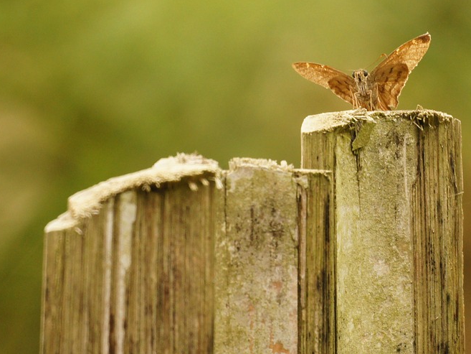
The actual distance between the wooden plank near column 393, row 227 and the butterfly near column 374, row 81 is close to 0.07 m.
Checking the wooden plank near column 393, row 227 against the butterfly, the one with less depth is the wooden plank.
